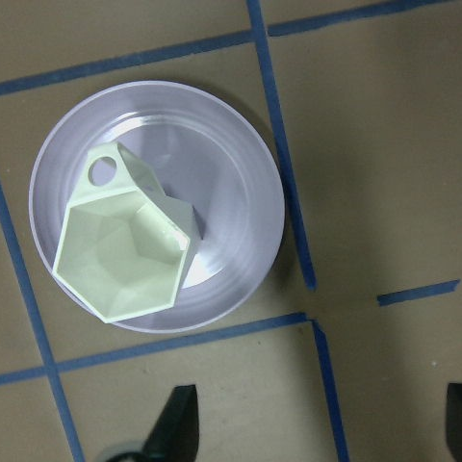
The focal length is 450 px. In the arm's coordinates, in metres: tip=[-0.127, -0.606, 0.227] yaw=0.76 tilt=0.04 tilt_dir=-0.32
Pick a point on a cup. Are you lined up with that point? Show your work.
Cup: pixel (125, 246)
Spot straight below the gripper: (299, 260)
Gap right in the image ≈ -0.143 m
Gap up in the image ≈ 0.018 m
Image right, in the arm's axes = (cos(yaw), sin(yaw)) = (cos(0.76), sin(0.76)) = (0.725, 0.689)
Image up, in the arm's axes = (-sin(yaw), cos(yaw)) = (-0.689, 0.725)
Move = gap right × image right + gap up × image up = -0.143 × (0.725, 0.689) + 0.018 × (-0.689, 0.725) = (-0.116, -0.085) m
Target = tip + move = (-0.127, -0.606) + (-0.116, -0.085) = (-0.243, -0.691) m
Distance to move = √((-0.116)² + (-0.085)²) = 0.144 m
Lined up (within 0.02 m)? 0.144 ≥ 0.02, so no
